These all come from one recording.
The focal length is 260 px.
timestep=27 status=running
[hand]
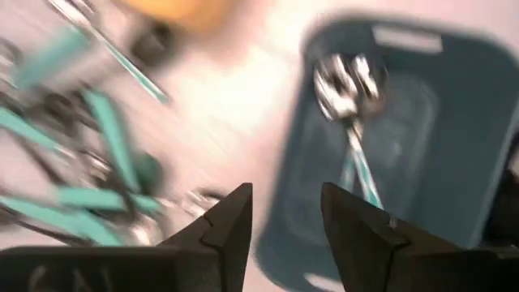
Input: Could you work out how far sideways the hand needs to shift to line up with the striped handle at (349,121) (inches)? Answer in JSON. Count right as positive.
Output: {"right_in": 2.8}
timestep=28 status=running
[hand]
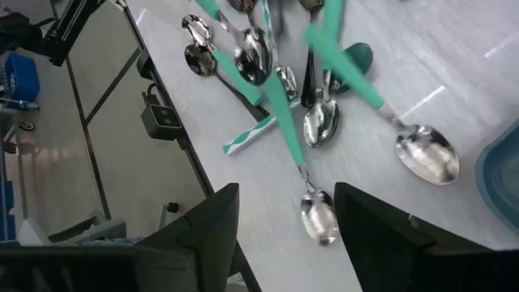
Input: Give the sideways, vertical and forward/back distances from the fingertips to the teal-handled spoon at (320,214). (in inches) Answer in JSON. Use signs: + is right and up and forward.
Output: {"right_in": 2.0, "up_in": -3.9, "forward_in": 5.0}
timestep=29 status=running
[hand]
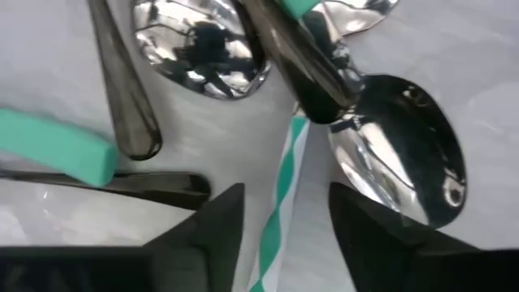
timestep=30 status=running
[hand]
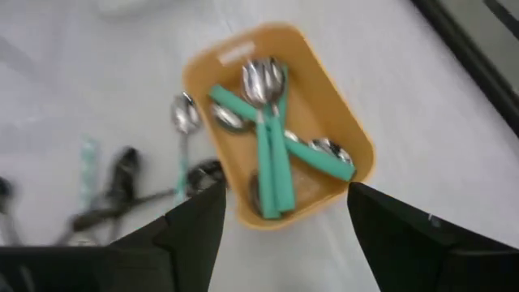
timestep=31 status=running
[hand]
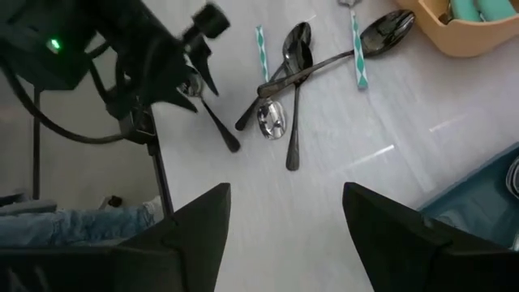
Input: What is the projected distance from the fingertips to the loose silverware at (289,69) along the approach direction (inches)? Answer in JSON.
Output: {"answer_in": 10.7}
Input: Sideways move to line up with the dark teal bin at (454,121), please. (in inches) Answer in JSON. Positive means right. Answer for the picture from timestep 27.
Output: {"right_in": 5.9}
